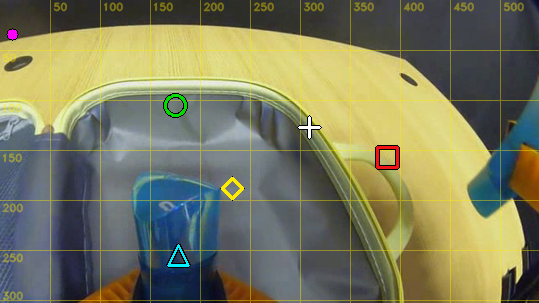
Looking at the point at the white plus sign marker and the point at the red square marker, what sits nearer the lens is the point at the white plus sign marker.
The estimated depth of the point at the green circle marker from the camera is 25.9 centimeters.
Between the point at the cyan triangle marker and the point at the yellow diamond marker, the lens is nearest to the point at the cyan triangle marker.
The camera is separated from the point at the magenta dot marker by 33.0 centimeters.
